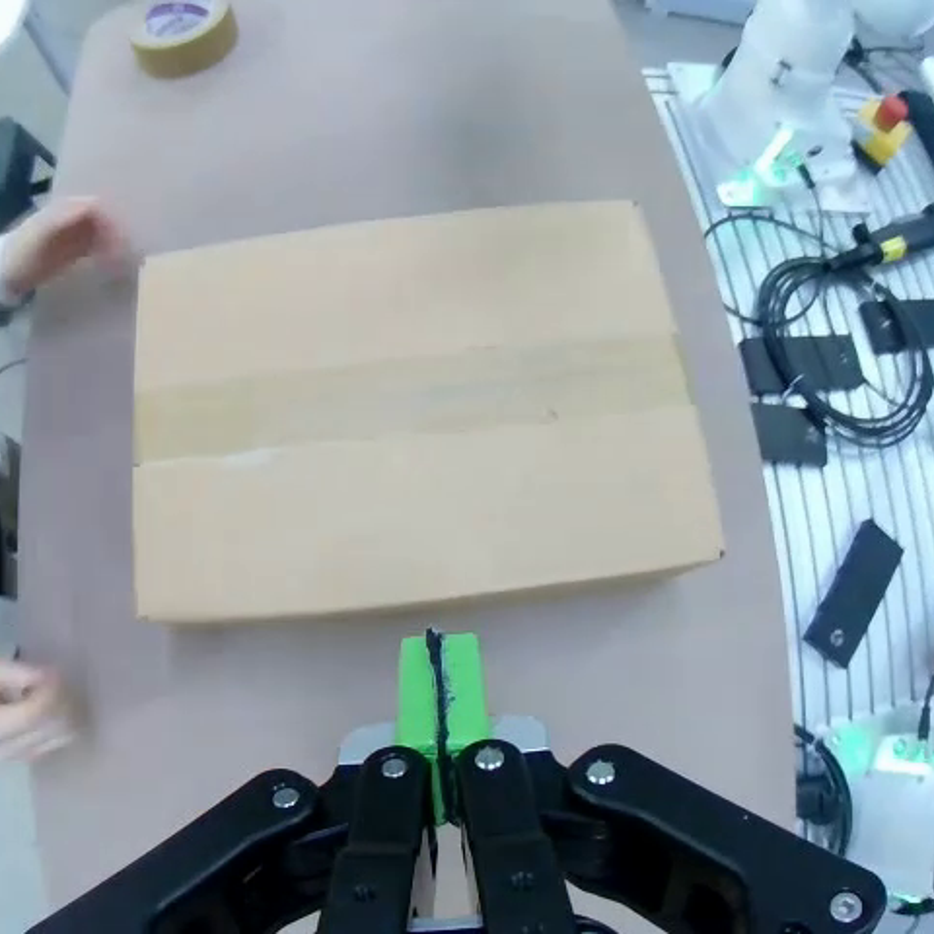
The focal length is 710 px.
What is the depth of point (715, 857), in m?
0.077
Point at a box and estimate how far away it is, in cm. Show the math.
Position in the image: (415, 409)
Opposite edges: (134, 445), (683, 378)
Span in the image = sqrt((683 - 134)^2 + (445 - 378)^2) = 553 px
Real span ≈ 34.4 cm
Depth = focal length * real span / span in the image = 710 * 34.4 / 553 = 44.2 cm
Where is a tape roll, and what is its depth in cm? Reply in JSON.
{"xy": [181, 37], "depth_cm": 58.1}
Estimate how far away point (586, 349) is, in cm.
41.9
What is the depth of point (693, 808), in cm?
8.6
